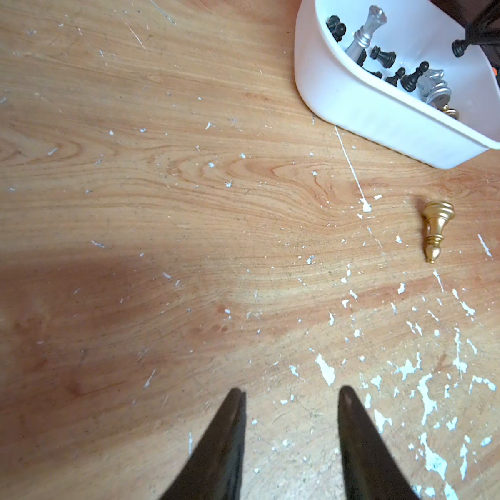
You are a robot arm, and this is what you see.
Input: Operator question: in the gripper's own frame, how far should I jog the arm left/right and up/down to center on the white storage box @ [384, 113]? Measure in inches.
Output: Right: 3.3 in and up: 2.8 in
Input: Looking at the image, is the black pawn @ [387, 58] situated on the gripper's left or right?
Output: Right
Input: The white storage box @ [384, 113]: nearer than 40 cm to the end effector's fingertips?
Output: Yes
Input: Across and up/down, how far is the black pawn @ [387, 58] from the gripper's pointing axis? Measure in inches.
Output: Right: 4.6 in and up: 4.7 in
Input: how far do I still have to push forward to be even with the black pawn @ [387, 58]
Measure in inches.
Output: 13.0 in
